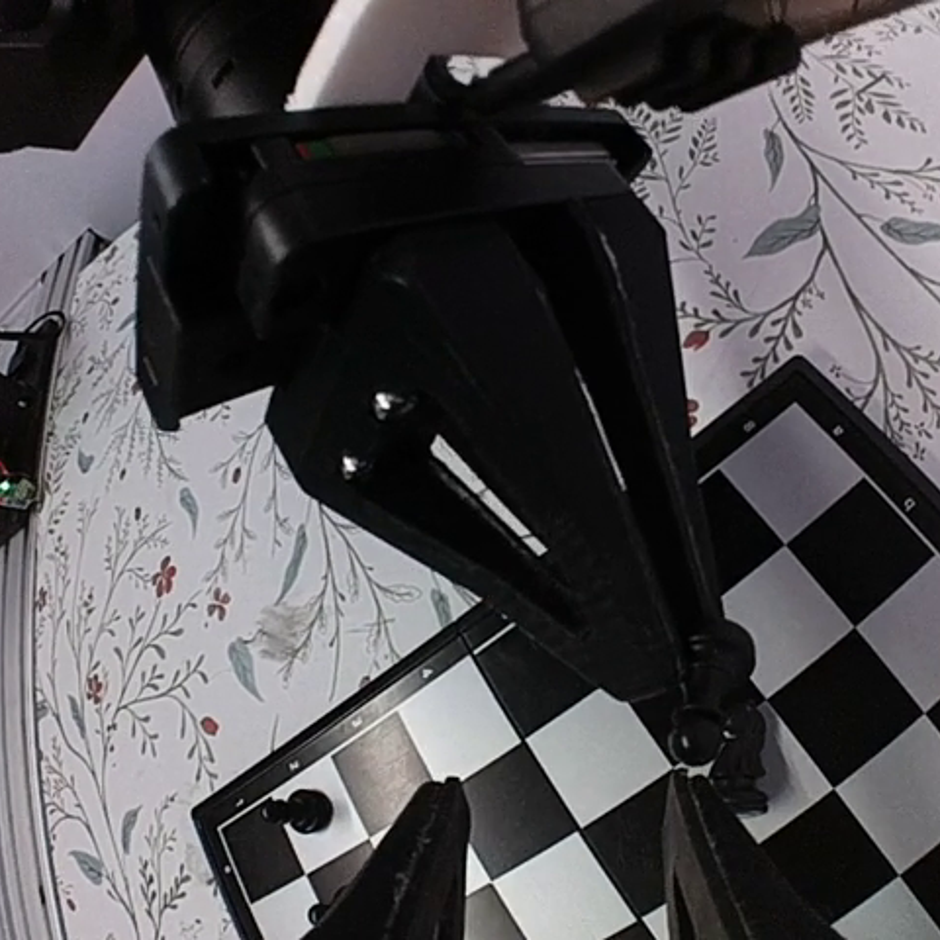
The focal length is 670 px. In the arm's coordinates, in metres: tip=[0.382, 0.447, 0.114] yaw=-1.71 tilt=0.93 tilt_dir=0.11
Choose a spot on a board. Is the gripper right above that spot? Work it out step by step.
Board: at (864, 666)
Going straight down, the gripper lands at: (661, 784)
Offset right in the image ≈ 0.058 m
Offset up in the image ≈ 0.026 m
Image right, in the arm's axes = (cos(yaw), sin(yaw)) = (cos(-1.71), sin(-1.71)) = (-0.139, -0.990)
Image up, in the arm's axes = (-sin(yaw), cos(yaw)) = (0.990, -0.139)
Move = offset right · image right + offset up · image up = 0.058 · (-0.139, -0.990) + 0.026 · (0.990, -0.139) = (0.018, -0.061) m
Target = tip + move = (0.382, 0.447) + (0.018, -0.061) = (0.400, 0.386) m
Distance to move = √(0.018² + (-0.061)²) = 0.064 m
Lined up (within 0.02 m)? 0.064 ≥ 0.02, so no
